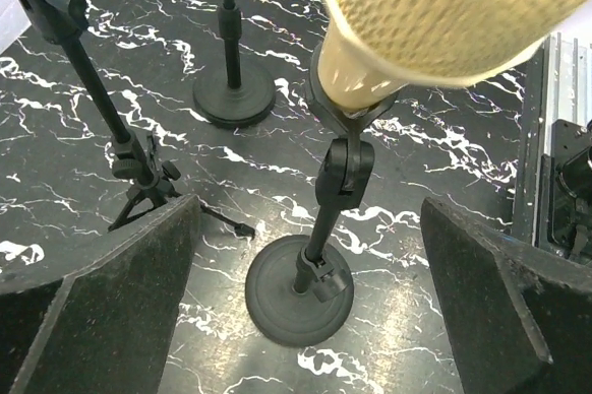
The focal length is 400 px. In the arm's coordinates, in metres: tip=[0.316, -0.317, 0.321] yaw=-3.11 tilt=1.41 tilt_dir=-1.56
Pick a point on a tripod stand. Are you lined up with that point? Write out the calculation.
Tripod stand: at (54, 4)
Spot straight below the gripper: (277, 322)
Offset right in the picture ≈ -0.120 m
Offset up in the picture ≈ 0.091 m
Picture right, in the arm's axes = (cos(yaw), sin(yaw)) = (cos(-3.11), sin(-3.11)) = (-1.000, -0.032)
Picture up, in the arm's axes = (-sin(yaw), cos(yaw)) = (0.032, -1.000)
Move = offset right * picture right + offset up * picture up = -0.120 * (-1.000, -0.032) + 0.091 * (0.032, -1.000) = (0.123, -0.087) m
New position = tip + move = (0.316, -0.317) + (0.123, -0.087) = (0.439, -0.404) m
Distance to move = sqrt(0.123^2 + (-0.087)^2) = 0.151 m
Lined up (within 0.02 m)? 0.151 >= 0.02, so no
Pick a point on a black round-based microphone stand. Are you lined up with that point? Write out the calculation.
Black round-based microphone stand: at (298, 280)
Spot straight below the gripper: (277, 322)
Offset right in the picture ≈ 0.017 m
Offset up in the picture ≈ 0.033 m
Picture right, in the arm's axes = (cos(yaw), sin(yaw)) = (cos(-3.11), sin(-3.11)) = (-1.000, -0.032)
Picture up, in the arm's axes = (-sin(yaw), cos(yaw)) = (0.032, -1.000)
Move = offset right * picture right + offset up * picture up = 0.017 * (-1.000, -0.032) + 0.033 * (0.032, -1.000) = (-0.016, -0.034) m
New position = tip + move = (0.316, -0.317) + (-0.016, -0.034) = (0.300, -0.351) m
Distance to move = sqrt((-0.016)^2 + (-0.034)^2) = 0.038 m
Lined up (within 0.02 m)? 0.038 >= 0.02, so no
